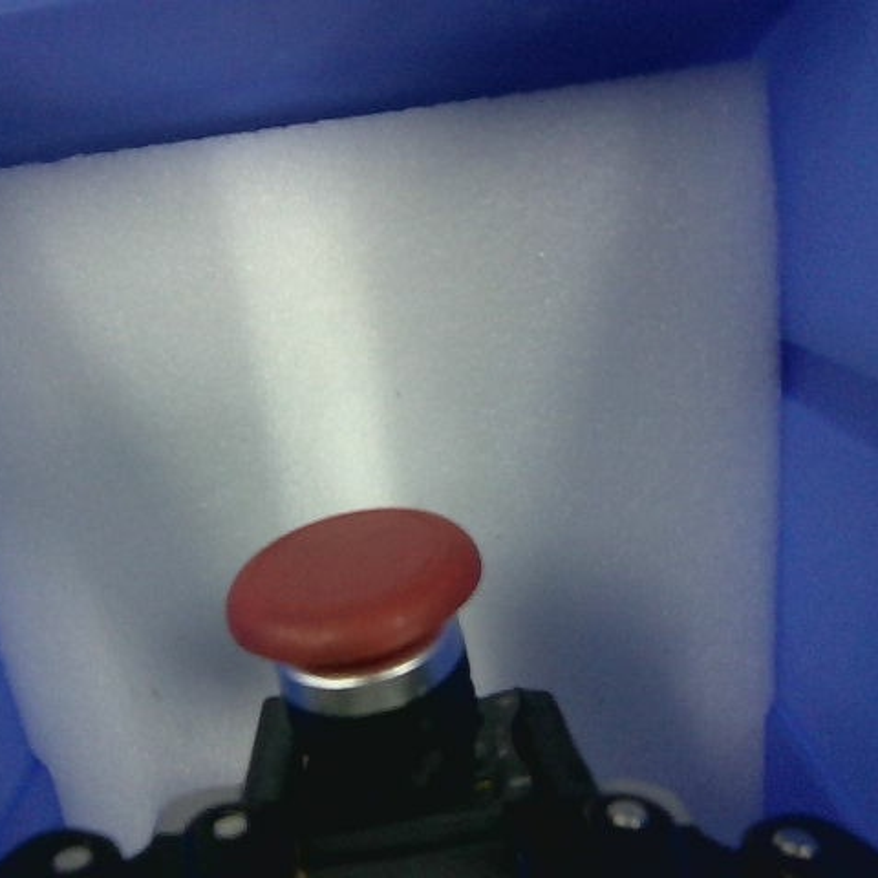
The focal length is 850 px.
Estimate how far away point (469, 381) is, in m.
0.172
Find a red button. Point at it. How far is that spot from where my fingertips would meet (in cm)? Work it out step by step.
Where the fingertips would meet: at (404, 745), depth ≈ 16.0 cm
Red button: at (357, 589), depth ≈ 12.9 cm
Forward = object depth - fingertip depth = 12.9 - 16.0 = -3.1 cm
Right of the fingertips ≈ -0.9 cm
Down from the fingertips ≈ -3.5 cm
Total distance = √(forward² + right² + down²) = √((-3.1)² + (-0.9)² + (-3.5)²) = 4.8 cm
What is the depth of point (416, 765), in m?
0.128
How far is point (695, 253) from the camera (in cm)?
16.1
